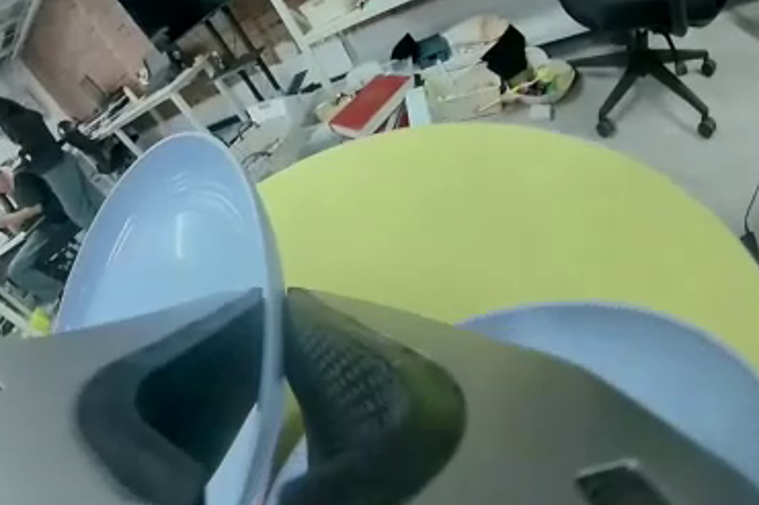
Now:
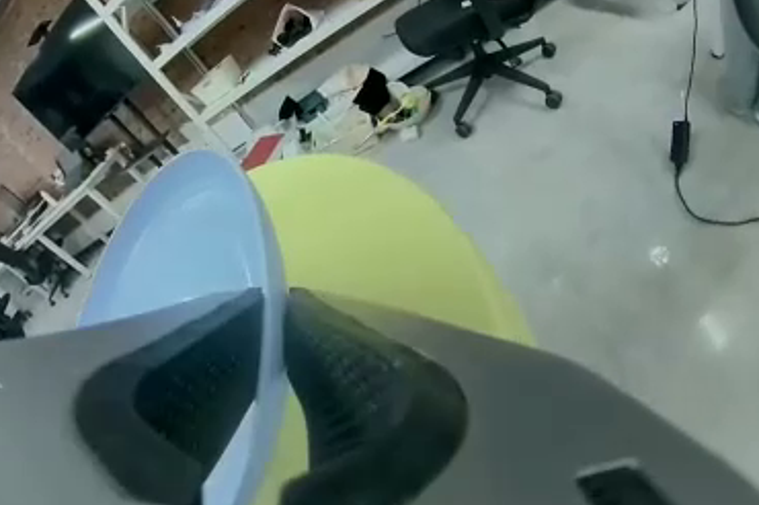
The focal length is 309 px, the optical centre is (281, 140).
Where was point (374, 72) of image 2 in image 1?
[513, 31]
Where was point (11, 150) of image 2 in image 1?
[99, 44]
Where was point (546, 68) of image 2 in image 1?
[704, 88]
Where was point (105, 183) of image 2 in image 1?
[189, 89]
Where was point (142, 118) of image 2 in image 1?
[238, 29]
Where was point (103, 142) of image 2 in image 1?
[194, 48]
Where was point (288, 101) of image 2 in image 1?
[406, 40]
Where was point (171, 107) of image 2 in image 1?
[270, 22]
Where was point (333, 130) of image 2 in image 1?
[451, 84]
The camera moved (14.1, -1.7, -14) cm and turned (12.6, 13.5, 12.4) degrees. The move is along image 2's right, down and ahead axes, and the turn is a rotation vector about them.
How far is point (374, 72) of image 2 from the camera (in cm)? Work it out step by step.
Same point in image 1: (513, 31)
Lens distortion: too large to triangulate
Depth: about 168.8 cm
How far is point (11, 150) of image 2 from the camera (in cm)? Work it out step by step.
Same point in image 1: (99, 44)
Lens distortion: too large to triangulate
Depth: about 286.2 cm
